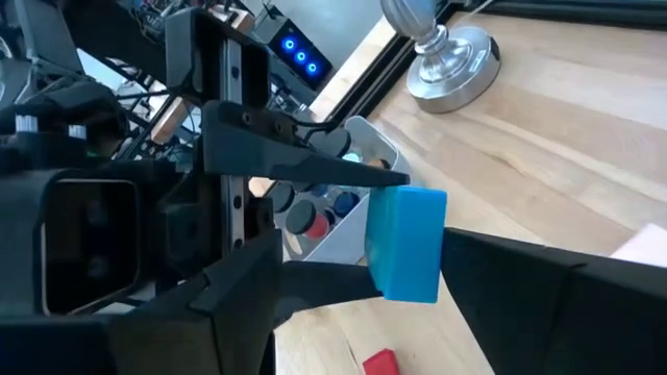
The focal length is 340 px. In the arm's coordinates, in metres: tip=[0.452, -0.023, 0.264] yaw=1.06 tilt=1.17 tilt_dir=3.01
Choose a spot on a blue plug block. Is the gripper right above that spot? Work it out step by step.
Blue plug block: pixel (406, 207)
Where the gripper would land: (383, 255)
Gap right in the image ≈ 0.016 m
Gap up in the image ≈ 0.006 m
Image right, in the arm's axes = (cos(yaw), sin(yaw)) = (cos(1.06), sin(1.06)) = (0.489, 0.872)
Image up, in the arm's axes = (-sin(yaw), cos(yaw)) = (-0.872, 0.489)
Move = gap right × image right + gap up × image up = 0.016 × (0.489, 0.872) + 0.006 × (-0.872, 0.489) = (0.003, 0.017) m
New position = tip + move = (0.452, -0.023) + (0.003, 0.017) = (0.455, -0.006) m
Length of the move = √(0.003² + 0.017²) = 0.017 m
Lined up (within 0.02 m)? 0.017 < 0.02, so yes
